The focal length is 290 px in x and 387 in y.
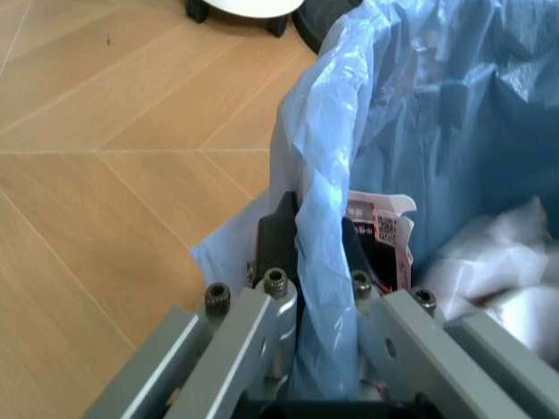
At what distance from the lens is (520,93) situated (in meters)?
0.153

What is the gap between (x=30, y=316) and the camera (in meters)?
0.411

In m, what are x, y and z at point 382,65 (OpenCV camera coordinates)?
(0.053, -0.055, 0.148)

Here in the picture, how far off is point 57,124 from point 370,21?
65.3 cm

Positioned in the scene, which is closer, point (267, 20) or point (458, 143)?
point (458, 143)

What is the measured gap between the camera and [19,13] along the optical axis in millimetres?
684

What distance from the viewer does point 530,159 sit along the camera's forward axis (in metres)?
0.164

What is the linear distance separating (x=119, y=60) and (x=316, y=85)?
73.5 centimetres

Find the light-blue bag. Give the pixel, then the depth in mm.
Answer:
(413, 127), 172 mm

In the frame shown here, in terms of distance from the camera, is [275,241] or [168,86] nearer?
[275,241]

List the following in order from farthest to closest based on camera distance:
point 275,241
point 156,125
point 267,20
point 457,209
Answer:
point 267,20
point 156,125
point 457,209
point 275,241

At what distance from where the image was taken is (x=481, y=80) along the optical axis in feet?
0.509

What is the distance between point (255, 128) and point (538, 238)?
0.553m

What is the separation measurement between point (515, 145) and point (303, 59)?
0.720 m

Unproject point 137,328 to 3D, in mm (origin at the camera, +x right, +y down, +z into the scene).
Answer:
(-213, 134, 432)

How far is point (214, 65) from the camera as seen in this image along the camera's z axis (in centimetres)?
73.7

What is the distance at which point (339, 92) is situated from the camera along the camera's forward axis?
4.02 inches

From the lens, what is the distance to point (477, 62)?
152 mm
